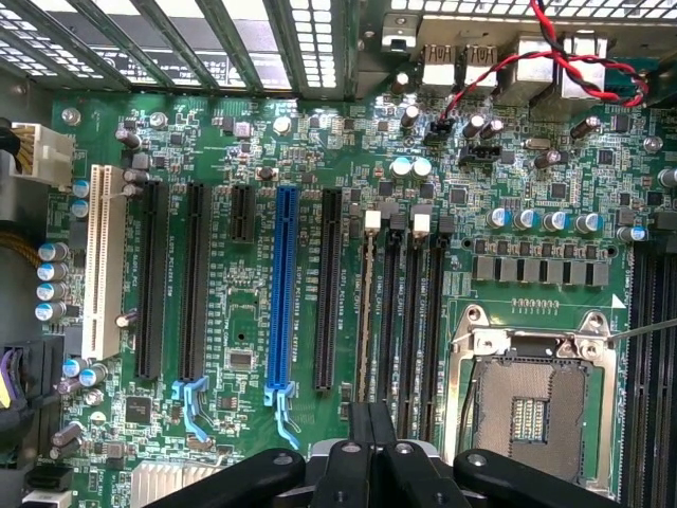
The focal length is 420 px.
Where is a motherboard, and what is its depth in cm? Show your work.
Location: (307, 259)
Edges: (54, 299), (629, 303)
Apparent size = √((629 − 54)² + (303 − 299)²) = 575 px
True size ≈ 27.0 cm
Depth = focal length × true size / apparent size = 420 × 27.0 / 575 = 19.7 cm
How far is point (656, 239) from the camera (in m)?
0.180
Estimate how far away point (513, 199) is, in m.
0.194
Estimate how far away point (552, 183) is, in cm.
19.4
